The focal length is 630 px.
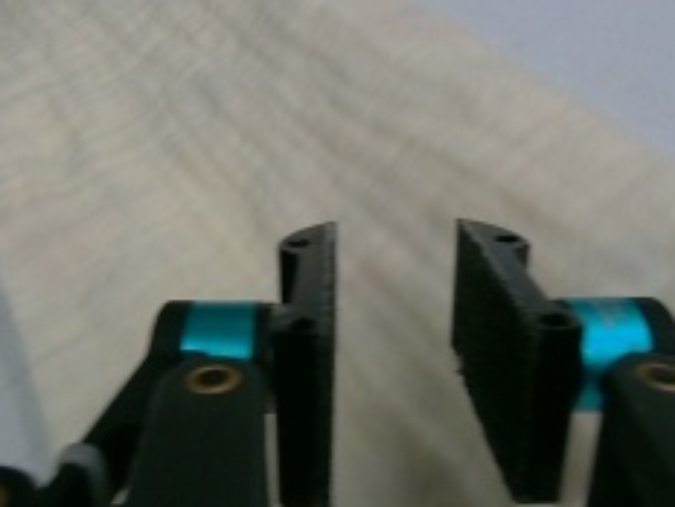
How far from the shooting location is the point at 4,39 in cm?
23.5

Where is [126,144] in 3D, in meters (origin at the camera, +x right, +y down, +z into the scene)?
(-0.065, -0.033, 0.193)

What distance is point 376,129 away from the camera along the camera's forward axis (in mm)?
176

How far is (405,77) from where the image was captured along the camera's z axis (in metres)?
0.184

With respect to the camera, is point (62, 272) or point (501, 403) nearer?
point (501, 403)

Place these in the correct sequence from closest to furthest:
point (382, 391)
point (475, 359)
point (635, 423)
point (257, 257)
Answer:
point (635, 423), point (475, 359), point (382, 391), point (257, 257)

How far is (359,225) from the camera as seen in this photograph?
16.0cm

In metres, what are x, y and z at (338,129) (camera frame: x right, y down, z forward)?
(0.000, -0.035, 0.178)

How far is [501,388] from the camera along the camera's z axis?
79 mm

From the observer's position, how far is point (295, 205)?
16.7cm

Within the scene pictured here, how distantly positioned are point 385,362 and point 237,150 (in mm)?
83

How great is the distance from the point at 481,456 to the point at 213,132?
0.404ft

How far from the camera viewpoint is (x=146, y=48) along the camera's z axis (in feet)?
0.707

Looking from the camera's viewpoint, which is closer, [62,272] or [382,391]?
[382,391]

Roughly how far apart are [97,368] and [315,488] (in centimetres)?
9.2

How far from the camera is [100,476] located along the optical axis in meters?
0.063

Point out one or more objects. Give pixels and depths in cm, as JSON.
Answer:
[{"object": "cloth", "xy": [155, 94], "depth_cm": 20.2}]

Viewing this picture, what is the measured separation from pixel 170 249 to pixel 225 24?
0.090m
